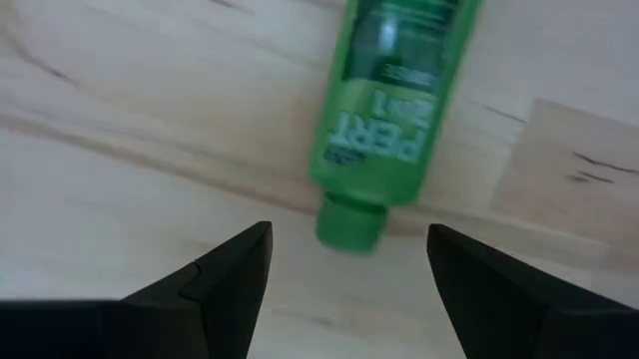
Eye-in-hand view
Guess how far the point at (226,55) is from the lens. (Unit: cm) A rough figure will do.
Answer:
11
Guess how far the point at (209,74) is from the lens. (Unit: cm) A rough figure will do.
Answer:
11
Guess how far the point at (462,187) is from the lens. (Unit: cm) A rough figure will do.
Answer:
12
Guess how far the point at (528,246) is from the lens. (Unit: cm) A rough figure will do.
Answer:
13
Guess how far the point at (210,227) is from the lens. (Unit: cm) A rough figure will do.
Answer:
13
Guess how far the point at (114,253) is from the lens. (Unit: cm) A rough figure will do.
Answer:
13
Estimate the distance between the camera and the point at (581,110). (Unit: cm) A rough figure will do.
Answer:
11
Next, the distance between the point at (528,246) and the point at (209,74). (Unit: cm) A rough figure will do.
Answer:
14
